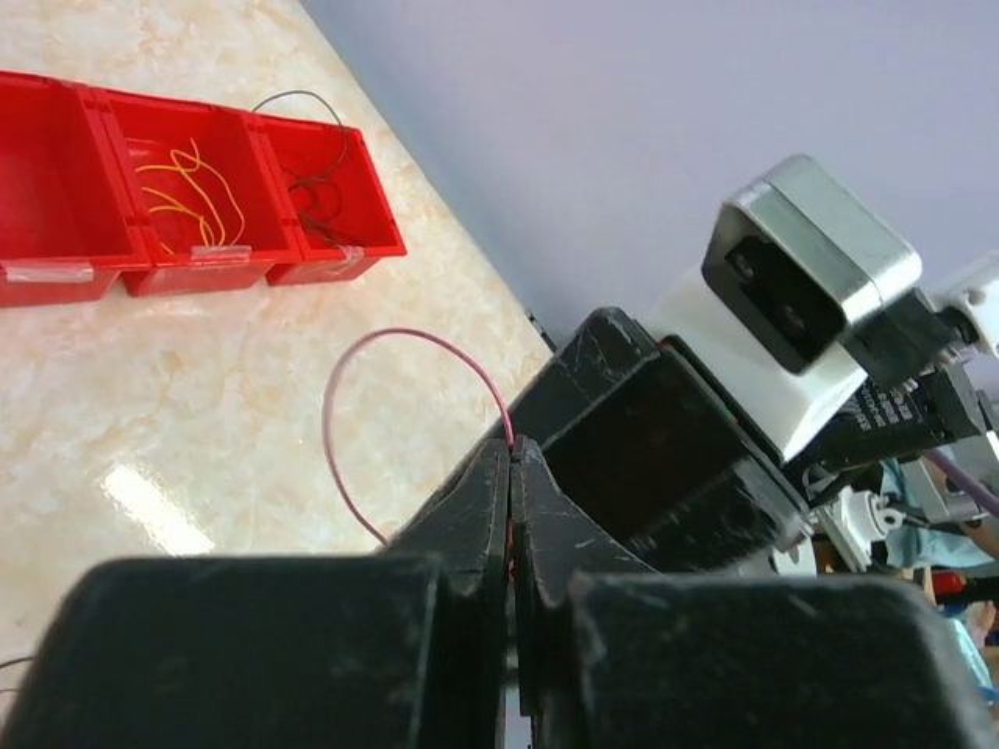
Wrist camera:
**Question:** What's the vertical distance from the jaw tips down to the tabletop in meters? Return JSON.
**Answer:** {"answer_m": 0.390}

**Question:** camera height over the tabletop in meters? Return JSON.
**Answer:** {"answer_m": 0.489}

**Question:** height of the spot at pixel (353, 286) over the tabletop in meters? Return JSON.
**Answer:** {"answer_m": 0.000}

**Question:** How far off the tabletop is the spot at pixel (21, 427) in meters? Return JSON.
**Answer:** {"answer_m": 0.000}

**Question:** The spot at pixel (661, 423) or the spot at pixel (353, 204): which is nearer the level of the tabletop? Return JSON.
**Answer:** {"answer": "spot at pixel (353, 204)"}

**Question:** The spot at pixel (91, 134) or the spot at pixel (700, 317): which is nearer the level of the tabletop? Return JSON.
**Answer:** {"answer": "spot at pixel (91, 134)"}

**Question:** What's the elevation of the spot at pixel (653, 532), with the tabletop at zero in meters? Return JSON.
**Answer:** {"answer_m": 0.401}

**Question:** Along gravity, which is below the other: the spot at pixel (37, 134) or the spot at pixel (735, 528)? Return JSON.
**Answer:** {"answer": "spot at pixel (37, 134)"}

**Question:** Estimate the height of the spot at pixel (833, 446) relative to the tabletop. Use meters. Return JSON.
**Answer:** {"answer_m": 0.427}

